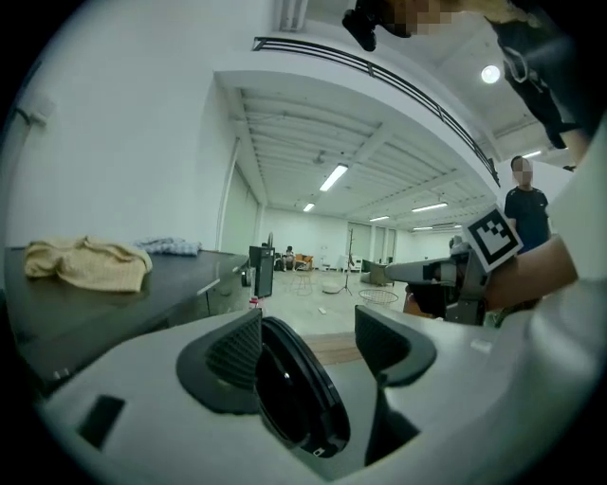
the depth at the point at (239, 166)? 253 cm
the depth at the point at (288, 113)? 154 cm
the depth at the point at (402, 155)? 205 cm
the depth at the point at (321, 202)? 527 cm
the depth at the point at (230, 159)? 178 cm
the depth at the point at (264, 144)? 225 cm
